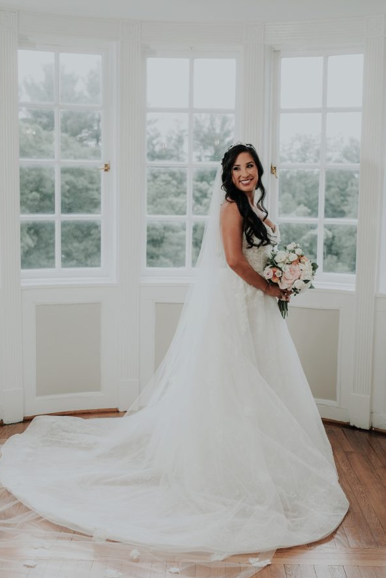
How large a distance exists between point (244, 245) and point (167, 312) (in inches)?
52.8

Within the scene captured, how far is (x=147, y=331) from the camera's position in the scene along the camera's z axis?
16.9 ft

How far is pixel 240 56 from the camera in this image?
5.08m

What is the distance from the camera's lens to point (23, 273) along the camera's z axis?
4.99m

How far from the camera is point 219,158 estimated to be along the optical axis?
519cm

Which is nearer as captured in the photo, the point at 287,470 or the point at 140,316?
the point at 287,470

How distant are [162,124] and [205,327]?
1.92 m

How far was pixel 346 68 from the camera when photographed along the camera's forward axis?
490 centimetres

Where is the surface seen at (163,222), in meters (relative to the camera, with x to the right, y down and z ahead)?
(-0.21, -0.47, 5.23)

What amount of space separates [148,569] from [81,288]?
2.43 metres

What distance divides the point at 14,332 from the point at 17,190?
94 centimetres

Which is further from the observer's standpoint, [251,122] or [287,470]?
[251,122]

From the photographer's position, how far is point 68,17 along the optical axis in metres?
4.79

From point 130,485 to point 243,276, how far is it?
1.22 m

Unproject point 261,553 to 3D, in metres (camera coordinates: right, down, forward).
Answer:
(0.29, 1.13, 3.10)

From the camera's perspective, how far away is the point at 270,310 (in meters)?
3.94

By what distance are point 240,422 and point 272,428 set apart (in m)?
0.18

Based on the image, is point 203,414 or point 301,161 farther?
point 301,161

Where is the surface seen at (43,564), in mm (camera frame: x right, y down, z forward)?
(-617, 1139, 3000)

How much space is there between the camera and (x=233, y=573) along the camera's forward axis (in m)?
2.95

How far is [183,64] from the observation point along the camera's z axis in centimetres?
511
